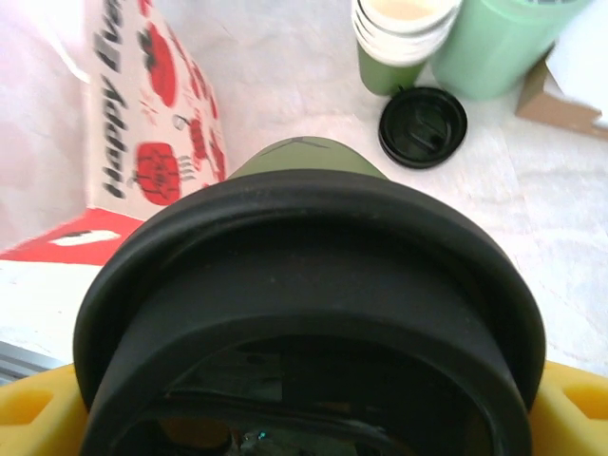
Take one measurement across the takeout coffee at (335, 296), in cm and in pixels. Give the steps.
Real span ≈ 7.4 cm
Edges: (85, 296), (531, 296)
Span in pixels = 531 - 85 = 446 px
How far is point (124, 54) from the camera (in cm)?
22.7
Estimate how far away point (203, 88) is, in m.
0.400
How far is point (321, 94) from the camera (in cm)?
44.8
